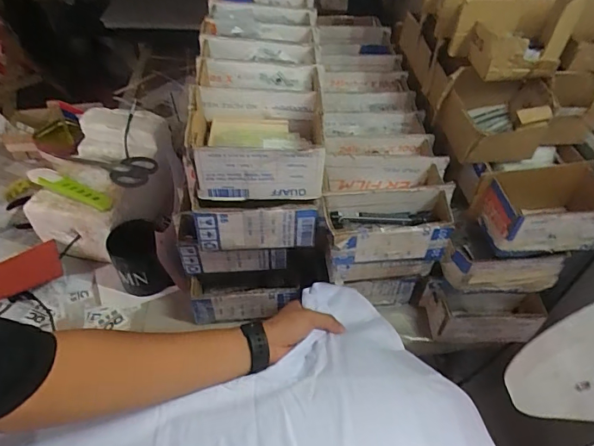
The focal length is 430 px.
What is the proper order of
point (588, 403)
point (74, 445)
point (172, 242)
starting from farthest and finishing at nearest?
point (172, 242) > point (74, 445) > point (588, 403)

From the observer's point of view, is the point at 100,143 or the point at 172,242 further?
the point at 100,143

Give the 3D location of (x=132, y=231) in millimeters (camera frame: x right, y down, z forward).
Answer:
(-251, 13, 681)

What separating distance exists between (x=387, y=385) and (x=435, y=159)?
1.009 feet

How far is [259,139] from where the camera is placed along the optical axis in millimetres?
582

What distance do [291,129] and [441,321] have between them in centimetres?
35.4

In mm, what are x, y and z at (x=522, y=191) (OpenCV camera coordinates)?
(324, -45, 589)

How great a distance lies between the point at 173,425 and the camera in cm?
44.8

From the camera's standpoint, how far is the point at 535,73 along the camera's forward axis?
21.12 inches

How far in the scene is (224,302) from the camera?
0.63 meters

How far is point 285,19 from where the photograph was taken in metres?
0.71

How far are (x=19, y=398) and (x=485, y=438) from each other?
17.26 inches

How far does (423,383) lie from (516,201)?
0.981 ft

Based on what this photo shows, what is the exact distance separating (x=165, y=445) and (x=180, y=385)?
0.205ft

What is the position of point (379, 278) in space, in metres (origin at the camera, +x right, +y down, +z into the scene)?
(0.127, 0.084, 0.644)

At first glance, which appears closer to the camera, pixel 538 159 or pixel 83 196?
pixel 538 159

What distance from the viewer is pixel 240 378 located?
487 mm

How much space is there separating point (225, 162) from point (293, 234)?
0.433ft

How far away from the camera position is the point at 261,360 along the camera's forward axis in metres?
0.50

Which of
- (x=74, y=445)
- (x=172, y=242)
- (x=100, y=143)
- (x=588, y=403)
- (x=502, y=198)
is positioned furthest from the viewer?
(x=100, y=143)

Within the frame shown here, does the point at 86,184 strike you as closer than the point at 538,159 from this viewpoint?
No

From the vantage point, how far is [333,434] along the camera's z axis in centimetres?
43.5

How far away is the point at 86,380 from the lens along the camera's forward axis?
15.21 inches
